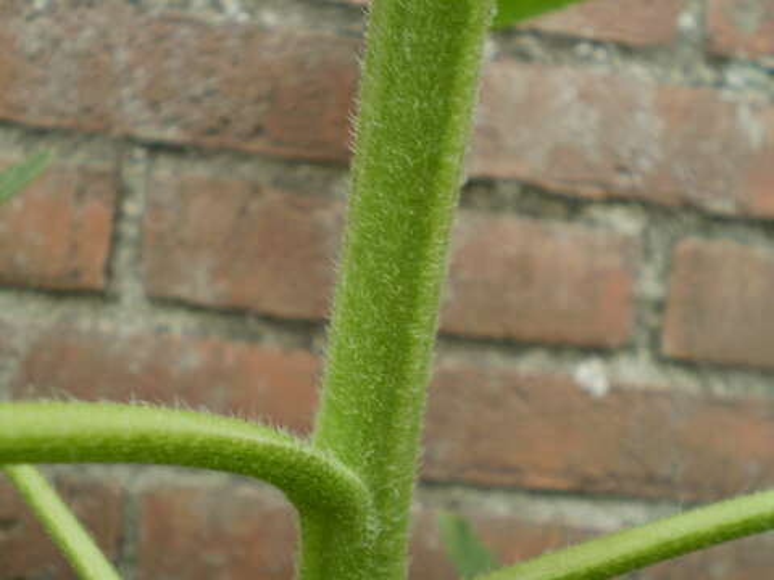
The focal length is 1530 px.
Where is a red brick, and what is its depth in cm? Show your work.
Pixel: (303, 242)
Opposite edges: (149, 232), (628, 295)
Span in pixels = sqrt((628 - 149)**2 + (295 - 232)**2) = 483 px
Physical span ~ 20.5 cm
Distance = focal length * physical span / span in pixels = 1530 * 20.5 / 483 = 64.9 cm
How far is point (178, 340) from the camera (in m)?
0.65
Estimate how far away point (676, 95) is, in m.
0.65
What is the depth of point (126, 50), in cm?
62.9
